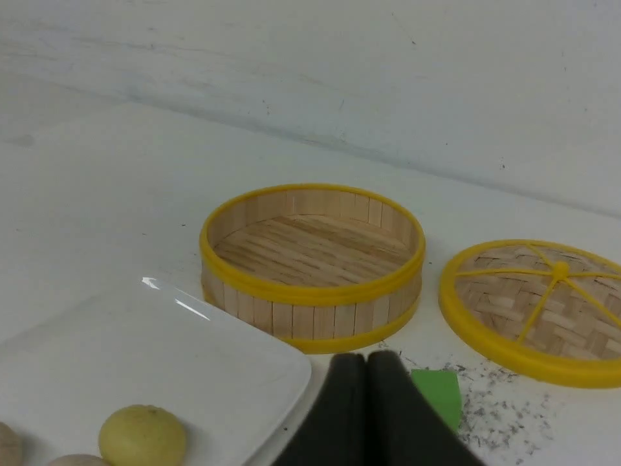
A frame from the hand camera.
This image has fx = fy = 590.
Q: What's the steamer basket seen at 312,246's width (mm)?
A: 199
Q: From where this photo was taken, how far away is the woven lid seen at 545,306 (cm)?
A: 53.1
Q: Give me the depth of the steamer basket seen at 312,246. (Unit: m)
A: 0.626
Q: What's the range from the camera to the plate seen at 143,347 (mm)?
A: 506
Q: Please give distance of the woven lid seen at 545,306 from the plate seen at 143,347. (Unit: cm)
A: 35.7
